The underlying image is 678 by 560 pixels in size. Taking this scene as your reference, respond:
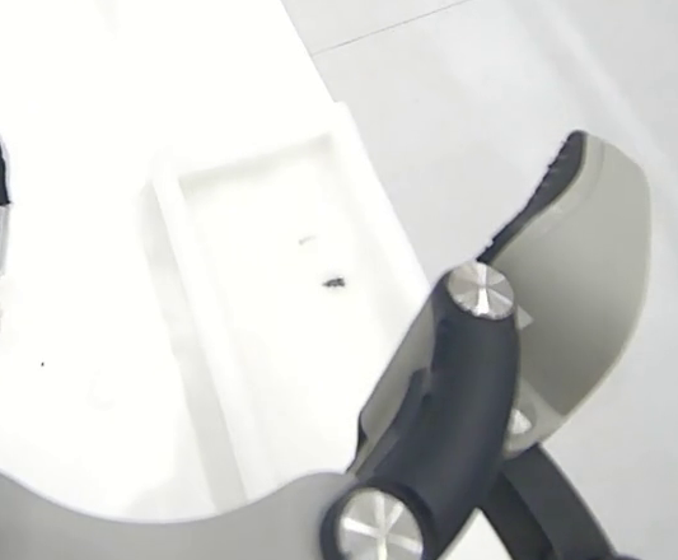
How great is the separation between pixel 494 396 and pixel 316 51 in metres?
1.193

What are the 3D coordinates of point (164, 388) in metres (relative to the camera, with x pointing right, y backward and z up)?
(-0.130, -0.458, -0.082)

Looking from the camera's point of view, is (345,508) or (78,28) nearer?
(345,508)

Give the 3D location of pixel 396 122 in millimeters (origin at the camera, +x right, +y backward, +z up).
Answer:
(105, -1194, 292)

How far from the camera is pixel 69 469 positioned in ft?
1.431

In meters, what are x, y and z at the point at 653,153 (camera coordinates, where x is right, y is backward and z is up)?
(0.591, -1.297, 0.241)

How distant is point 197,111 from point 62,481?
0.296m

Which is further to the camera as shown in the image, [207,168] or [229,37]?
[229,37]

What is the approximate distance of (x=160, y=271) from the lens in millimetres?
467

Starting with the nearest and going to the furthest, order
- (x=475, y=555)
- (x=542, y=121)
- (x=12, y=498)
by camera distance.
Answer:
(x=12, y=498) → (x=475, y=555) → (x=542, y=121)

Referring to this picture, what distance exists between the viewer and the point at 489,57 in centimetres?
125.8

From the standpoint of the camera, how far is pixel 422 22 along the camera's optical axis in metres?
1.240

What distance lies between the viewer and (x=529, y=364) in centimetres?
8.9

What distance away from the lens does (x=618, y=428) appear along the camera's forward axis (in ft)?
3.915

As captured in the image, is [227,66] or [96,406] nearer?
[96,406]

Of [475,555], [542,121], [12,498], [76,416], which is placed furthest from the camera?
[542,121]

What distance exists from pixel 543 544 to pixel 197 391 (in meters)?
0.399

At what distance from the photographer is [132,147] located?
18.61 inches

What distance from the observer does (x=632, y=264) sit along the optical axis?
0.093 meters

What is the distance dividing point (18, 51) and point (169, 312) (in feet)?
0.863

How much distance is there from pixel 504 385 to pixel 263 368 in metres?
0.388

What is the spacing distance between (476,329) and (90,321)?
421mm

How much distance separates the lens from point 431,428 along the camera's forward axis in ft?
0.251
